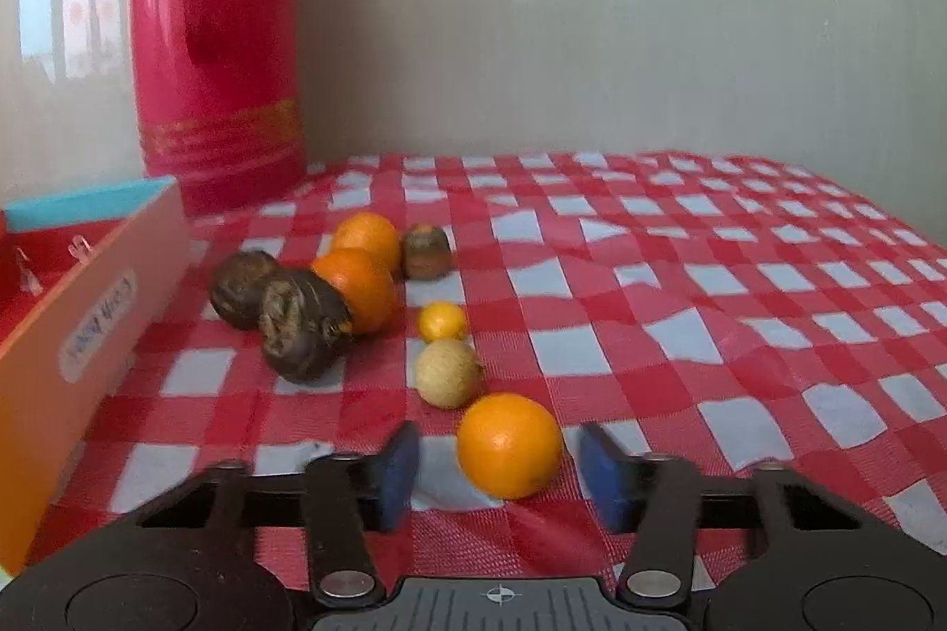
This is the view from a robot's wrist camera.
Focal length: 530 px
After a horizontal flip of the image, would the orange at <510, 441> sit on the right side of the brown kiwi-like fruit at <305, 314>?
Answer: no
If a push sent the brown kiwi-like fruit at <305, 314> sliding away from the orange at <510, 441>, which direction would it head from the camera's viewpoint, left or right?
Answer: left
